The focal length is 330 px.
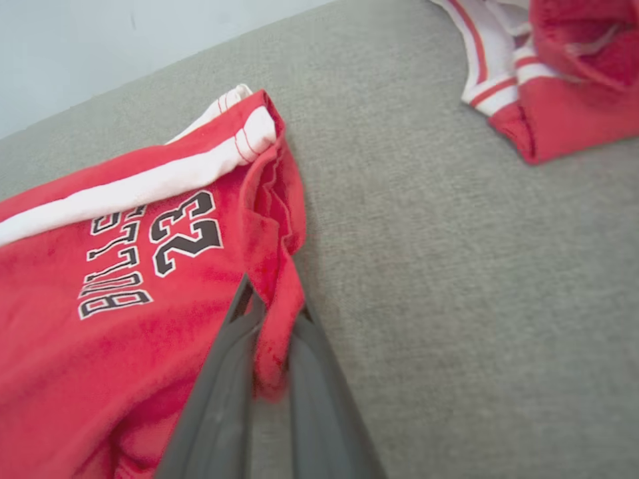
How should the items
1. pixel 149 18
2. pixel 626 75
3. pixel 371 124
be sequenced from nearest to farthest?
1. pixel 626 75
2. pixel 371 124
3. pixel 149 18

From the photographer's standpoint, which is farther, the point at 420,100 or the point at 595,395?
the point at 420,100

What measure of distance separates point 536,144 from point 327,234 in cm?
8.5

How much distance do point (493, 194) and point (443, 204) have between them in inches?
0.72

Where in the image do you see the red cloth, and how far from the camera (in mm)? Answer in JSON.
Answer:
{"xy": [24, 320], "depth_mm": 123}

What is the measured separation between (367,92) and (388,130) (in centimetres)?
3.5

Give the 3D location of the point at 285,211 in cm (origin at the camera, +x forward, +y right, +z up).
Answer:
(13.0, -1.4, 1.1)

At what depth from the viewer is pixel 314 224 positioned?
0.463 feet

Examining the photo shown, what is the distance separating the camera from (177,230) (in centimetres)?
13.7

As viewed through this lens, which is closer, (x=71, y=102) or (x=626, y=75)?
(x=626, y=75)

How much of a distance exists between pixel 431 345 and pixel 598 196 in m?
0.082

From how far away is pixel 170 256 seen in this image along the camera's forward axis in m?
0.130

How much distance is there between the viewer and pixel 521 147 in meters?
0.138

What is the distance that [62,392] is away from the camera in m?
0.103

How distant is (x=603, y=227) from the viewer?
4.67 inches

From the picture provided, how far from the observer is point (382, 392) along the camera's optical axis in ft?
0.338

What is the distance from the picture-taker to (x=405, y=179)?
5.71 inches

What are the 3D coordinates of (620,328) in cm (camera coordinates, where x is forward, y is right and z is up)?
(10.2, 9.0, -2.7)
